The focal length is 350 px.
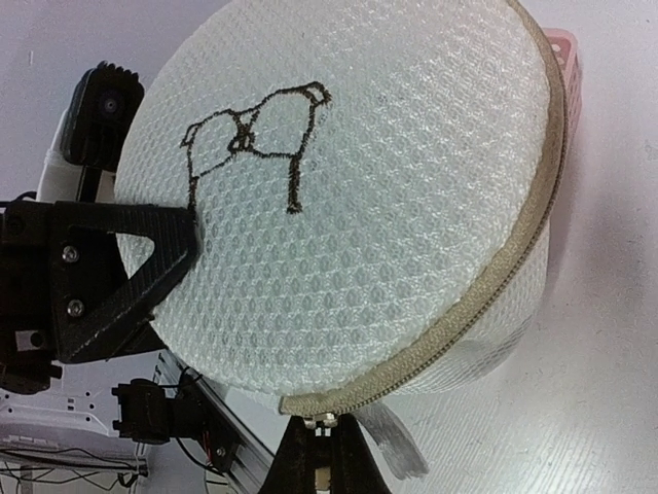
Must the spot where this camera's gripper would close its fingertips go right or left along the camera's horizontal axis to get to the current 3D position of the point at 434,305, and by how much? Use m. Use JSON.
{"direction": "right", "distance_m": 0.022}

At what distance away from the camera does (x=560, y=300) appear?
23.8cm

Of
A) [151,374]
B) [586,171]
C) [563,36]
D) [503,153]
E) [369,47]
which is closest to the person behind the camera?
[503,153]

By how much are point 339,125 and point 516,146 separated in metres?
0.04

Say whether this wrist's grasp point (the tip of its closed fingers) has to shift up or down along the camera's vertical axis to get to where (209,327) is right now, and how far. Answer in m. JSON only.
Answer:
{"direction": "up", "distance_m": 0.029}

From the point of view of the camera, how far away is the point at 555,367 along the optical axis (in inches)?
8.84

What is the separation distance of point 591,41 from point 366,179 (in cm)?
38.6

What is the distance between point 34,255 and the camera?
0.370 feet

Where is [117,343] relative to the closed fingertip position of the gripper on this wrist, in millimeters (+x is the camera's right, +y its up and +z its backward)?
(-76, 16, -18)

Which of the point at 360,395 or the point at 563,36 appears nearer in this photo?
the point at 360,395

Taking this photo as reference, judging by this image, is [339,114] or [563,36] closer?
[339,114]

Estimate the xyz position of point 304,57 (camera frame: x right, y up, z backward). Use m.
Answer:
(-0.005, 0.057, -0.095)

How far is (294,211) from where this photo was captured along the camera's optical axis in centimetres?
8.7

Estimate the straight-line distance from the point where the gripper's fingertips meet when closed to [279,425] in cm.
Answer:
36.0

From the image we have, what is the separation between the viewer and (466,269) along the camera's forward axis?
0.218 ft

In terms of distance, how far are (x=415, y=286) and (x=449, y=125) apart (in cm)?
3.7

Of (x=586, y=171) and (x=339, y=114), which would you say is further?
(x=586, y=171)

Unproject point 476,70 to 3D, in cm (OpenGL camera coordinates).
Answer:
(3.7, 4.2, -7.1)

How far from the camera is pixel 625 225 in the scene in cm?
21.1

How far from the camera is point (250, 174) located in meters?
0.10

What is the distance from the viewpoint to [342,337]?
77 millimetres

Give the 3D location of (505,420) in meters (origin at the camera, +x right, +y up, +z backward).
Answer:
(0.150, -0.140, -0.238)

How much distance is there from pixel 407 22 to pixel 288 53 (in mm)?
38

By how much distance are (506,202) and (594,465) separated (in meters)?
0.26

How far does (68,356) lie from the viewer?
106 mm

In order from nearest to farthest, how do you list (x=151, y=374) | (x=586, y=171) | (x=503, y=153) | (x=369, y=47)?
(x=503, y=153) → (x=369, y=47) → (x=586, y=171) → (x=151, y=374)
